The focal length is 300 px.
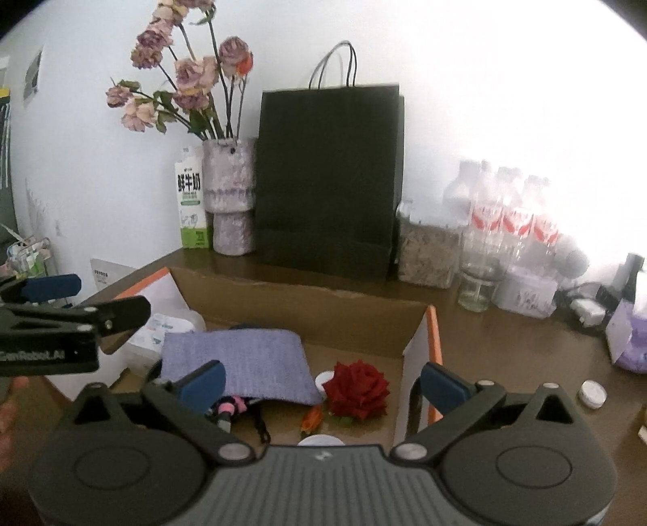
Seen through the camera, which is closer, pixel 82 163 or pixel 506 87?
pixel 506 87

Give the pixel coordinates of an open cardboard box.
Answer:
(307, 300)

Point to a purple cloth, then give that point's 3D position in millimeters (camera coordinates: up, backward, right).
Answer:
[239,360], at (-61, -254, -75)

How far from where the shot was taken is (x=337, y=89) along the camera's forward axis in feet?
1.342

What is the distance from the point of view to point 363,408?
9.44 inches

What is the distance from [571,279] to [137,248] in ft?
3.965

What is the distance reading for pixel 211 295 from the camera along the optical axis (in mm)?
361

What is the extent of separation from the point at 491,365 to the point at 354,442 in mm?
197

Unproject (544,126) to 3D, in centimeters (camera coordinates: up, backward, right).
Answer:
(30.8, -38.1, 40.8)

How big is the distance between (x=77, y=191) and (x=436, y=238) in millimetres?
1343

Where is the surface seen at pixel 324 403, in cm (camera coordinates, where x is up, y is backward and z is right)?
(-10.3, -26.5, 0.0)

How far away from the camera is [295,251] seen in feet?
1.781

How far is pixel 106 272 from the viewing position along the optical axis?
101.7 cm

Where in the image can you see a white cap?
(593, 393)

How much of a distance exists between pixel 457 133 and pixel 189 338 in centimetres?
53.6

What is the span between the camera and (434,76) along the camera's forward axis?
16.58 inches

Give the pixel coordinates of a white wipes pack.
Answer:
(170, 324)

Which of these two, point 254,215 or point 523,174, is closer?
point 523,174

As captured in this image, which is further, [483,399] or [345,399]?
[345,399]

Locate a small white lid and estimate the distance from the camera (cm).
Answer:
[324,378], 28.1 cm

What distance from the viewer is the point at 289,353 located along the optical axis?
293 millimetres

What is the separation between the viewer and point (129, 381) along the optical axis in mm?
263
